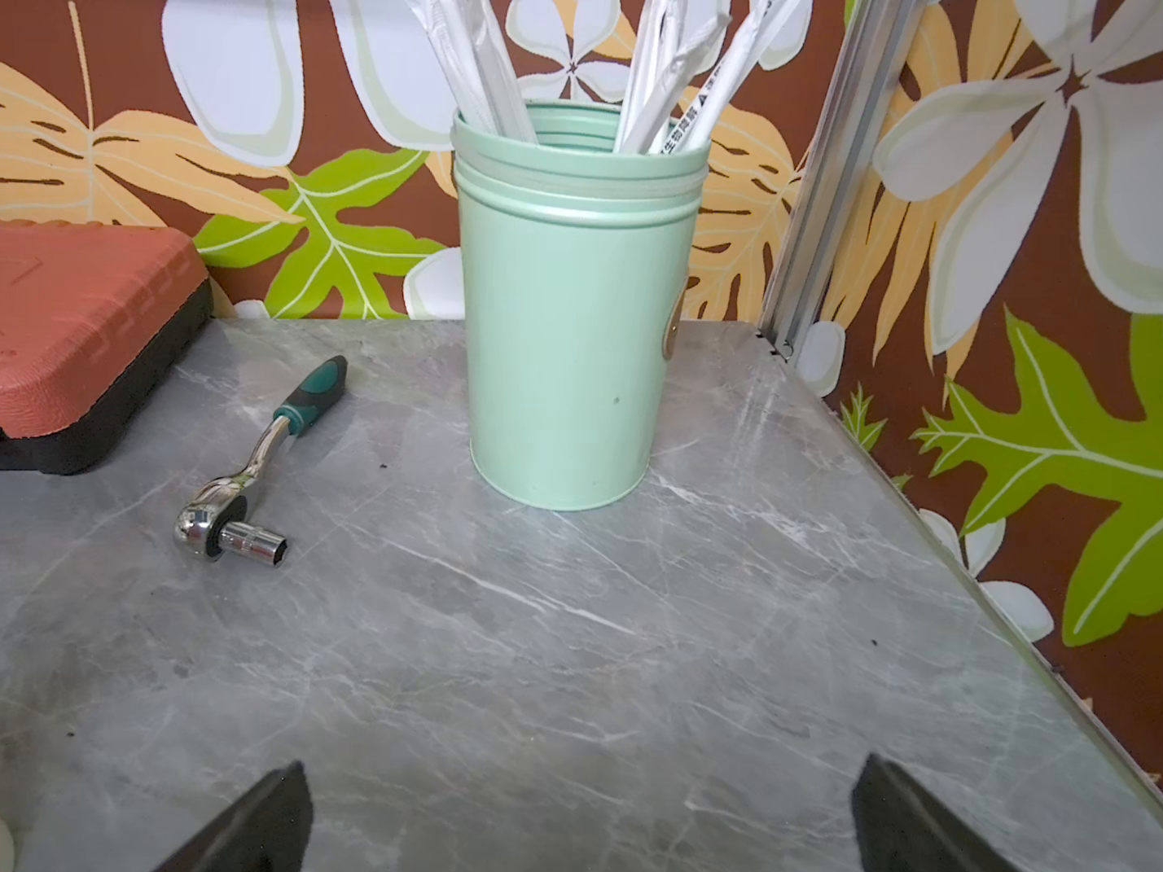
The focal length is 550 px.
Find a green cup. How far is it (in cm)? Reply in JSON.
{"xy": [575, 218], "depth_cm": 20.0}
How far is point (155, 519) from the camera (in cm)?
26.1
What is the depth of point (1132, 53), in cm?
25.0
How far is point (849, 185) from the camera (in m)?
0.43
